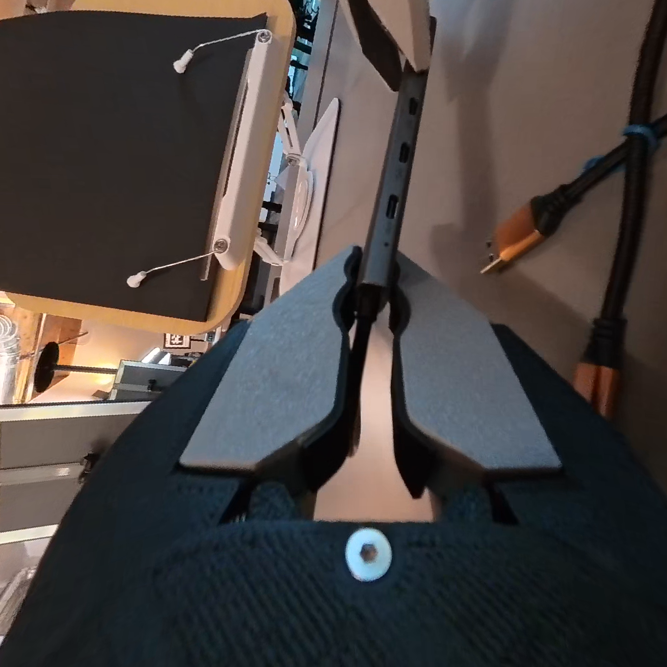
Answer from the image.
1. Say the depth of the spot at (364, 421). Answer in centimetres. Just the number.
23.4
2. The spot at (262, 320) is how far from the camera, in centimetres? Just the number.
9.9
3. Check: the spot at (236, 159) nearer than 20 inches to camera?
yep
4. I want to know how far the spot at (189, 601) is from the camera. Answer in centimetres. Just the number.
5.2
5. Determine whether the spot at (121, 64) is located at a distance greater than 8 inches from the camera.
yep
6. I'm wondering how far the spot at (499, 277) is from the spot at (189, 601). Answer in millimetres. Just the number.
127
